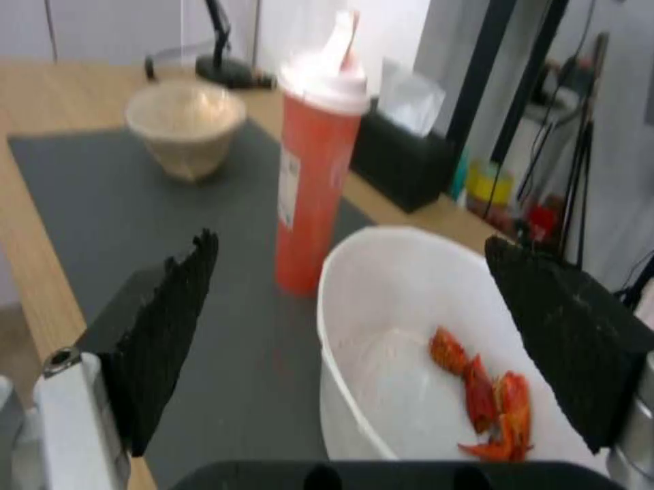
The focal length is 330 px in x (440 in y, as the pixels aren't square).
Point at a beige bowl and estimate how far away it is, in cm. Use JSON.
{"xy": [187, 120], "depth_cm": 55.6}
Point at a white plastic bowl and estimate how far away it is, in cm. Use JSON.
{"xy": [394, 283], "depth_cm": 35.4}
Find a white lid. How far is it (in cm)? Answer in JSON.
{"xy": [325, 79], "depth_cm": 28.3}
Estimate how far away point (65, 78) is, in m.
0.643
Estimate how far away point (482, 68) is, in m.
0.729
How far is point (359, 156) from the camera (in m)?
0.646
